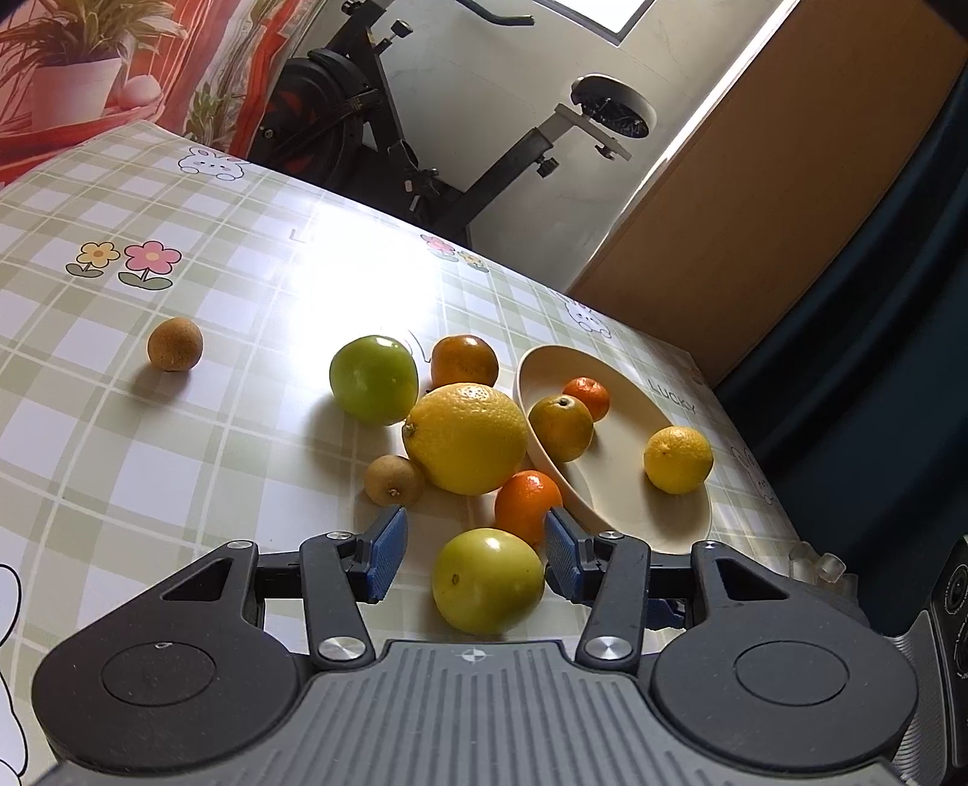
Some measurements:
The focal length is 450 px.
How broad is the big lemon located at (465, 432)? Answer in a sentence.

The big lemon located at (465, 432) is roughly 5.7 cm across.

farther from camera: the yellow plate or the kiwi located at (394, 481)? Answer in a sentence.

Comparing the kiwi located at (394, 481) and the yellow plate, the more distant object is the yellow plate.

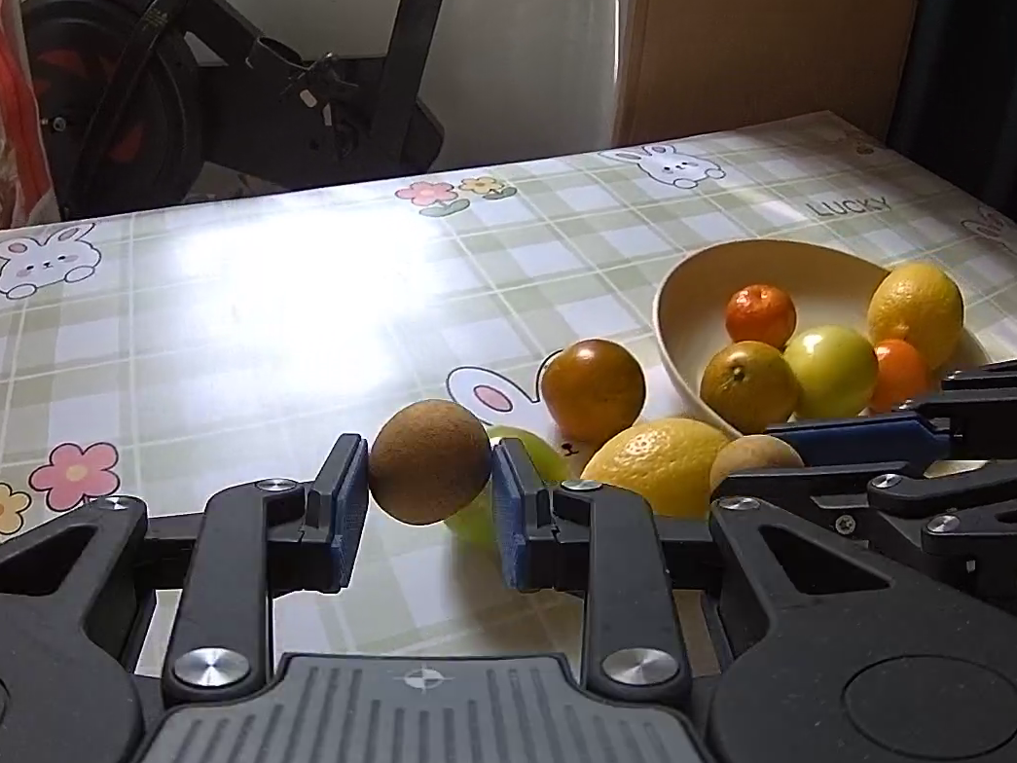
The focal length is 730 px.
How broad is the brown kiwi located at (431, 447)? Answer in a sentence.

The brown kiwi located at (431, 447) is roughly 2.6 cm across.

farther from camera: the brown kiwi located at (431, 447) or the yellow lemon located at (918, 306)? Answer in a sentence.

Comparing the yellow lemon located at (918, 306) and the brown kiwi located at (431, 447), the more distant object is the yellow lemon.

